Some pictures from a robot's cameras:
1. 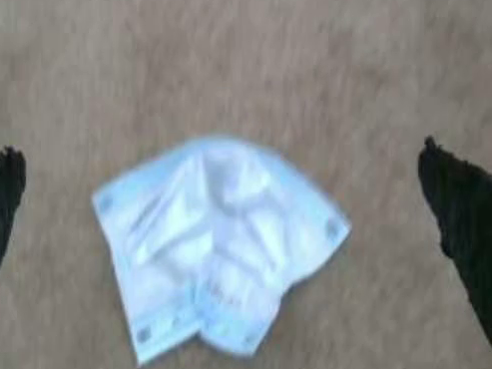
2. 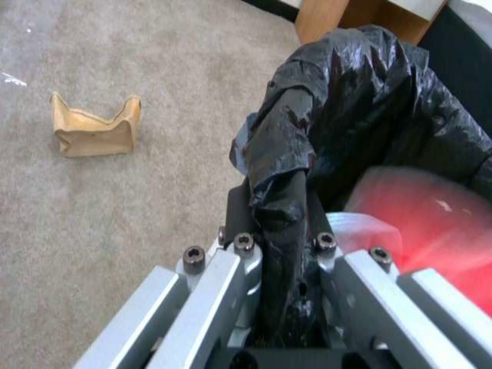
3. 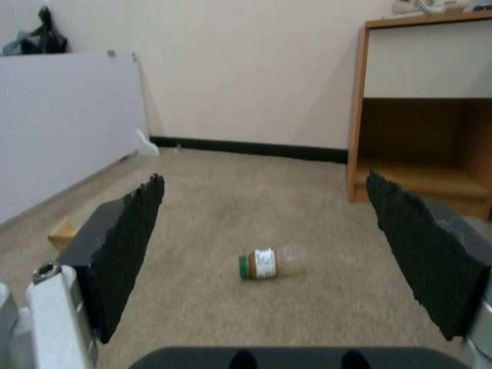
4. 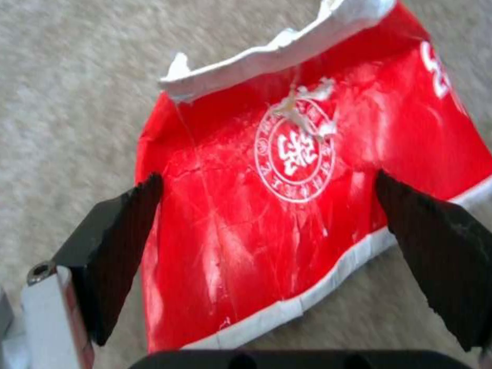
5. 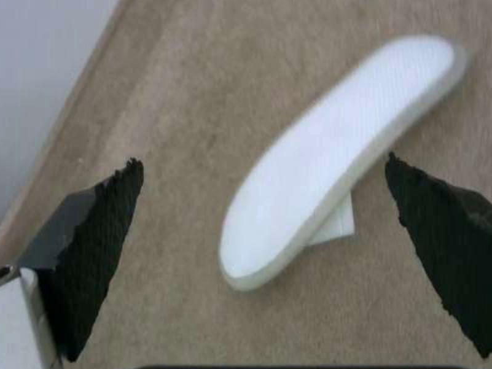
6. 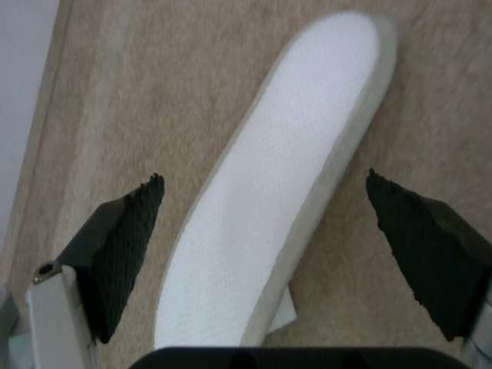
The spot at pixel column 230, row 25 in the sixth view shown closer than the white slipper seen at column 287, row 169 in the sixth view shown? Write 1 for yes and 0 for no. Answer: 0
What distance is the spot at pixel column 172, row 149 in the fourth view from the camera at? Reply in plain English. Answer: Close to 139mm.
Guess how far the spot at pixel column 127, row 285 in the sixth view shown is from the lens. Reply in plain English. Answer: Approximately 88mm.
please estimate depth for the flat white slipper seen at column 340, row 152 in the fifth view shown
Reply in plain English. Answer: I'd estimate 252mm.
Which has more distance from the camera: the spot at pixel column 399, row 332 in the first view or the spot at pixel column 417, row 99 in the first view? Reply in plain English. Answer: The spot at pixel column 417, row 99 in the first view lies farther out.
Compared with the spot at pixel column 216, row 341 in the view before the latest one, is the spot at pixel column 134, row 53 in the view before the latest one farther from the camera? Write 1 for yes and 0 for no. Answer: 1
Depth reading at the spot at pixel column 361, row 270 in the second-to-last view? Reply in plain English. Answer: About 262mm.
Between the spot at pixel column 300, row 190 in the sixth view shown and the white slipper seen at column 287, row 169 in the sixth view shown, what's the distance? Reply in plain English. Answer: It comes to 14mm.
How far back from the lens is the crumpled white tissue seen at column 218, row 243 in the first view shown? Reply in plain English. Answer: Roughly 267mm from the viewpoint.
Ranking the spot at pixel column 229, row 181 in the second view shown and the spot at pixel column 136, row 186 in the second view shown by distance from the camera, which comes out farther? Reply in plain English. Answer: The spot at pixel column 229, row 181 in the second view shown is the more distant one.
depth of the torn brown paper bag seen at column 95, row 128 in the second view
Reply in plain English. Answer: About 474mm from the camera.
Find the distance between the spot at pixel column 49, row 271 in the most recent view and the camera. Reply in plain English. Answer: Approximately 71mm.
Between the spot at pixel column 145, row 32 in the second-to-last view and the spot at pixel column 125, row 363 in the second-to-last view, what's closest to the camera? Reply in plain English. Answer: Should be the spot at pixel column 125, row 363 in the second-to-last view.
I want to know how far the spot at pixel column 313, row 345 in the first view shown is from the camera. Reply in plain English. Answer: About 266mm from the camera.
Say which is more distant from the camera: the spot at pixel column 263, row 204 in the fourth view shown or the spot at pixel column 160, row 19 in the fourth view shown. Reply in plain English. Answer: That's the spot at pixel column 160, row 19 in the fourth view shown.
